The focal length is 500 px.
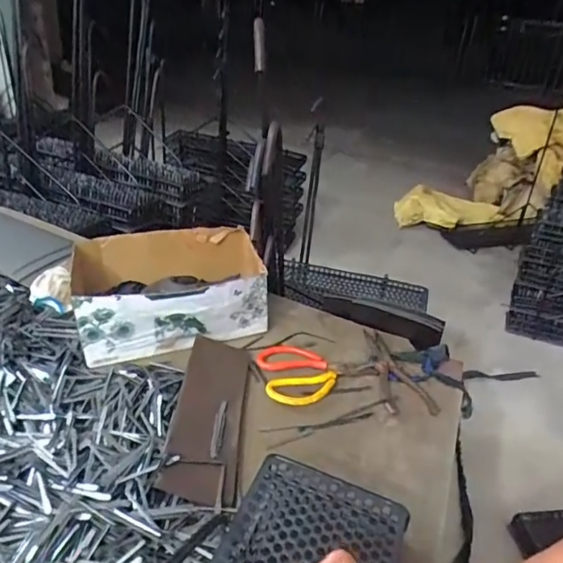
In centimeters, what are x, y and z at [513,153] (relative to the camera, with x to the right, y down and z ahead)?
(97.4, -53.9, 210.0)

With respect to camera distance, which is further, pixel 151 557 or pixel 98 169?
pixel 98 169

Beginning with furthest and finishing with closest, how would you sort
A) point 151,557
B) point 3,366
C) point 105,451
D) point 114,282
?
point 114,282 > point 3,366 > point 105,451 > point 151,557

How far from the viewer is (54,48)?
143.7 centimetres

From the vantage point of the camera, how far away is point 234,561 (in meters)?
0.414

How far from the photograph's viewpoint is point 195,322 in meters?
0.739

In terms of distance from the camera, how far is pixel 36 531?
47.8 centimetres

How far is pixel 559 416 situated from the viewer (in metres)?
1.475

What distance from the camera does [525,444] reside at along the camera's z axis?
143.1 cm

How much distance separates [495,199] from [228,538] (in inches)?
88.25

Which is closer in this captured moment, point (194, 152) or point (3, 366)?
point (3, 366)

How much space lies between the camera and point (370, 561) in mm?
428

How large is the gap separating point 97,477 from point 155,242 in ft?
1.379

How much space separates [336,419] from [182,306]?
26.5 cm

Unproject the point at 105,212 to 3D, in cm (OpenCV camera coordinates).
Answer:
(-46.1, -18.1, 130.4)

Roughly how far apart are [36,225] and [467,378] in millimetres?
1238

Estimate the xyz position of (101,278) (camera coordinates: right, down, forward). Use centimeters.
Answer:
(-30.3, -0.5, 84.1)

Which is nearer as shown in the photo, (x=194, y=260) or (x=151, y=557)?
(x=151, y=557)

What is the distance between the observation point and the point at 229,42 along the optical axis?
230.3 cm

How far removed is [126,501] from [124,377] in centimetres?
20.8

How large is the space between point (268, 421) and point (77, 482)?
0.762 ft

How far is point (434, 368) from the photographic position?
735 mm

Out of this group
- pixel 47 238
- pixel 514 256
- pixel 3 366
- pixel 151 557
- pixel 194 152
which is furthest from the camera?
pixel 194 152
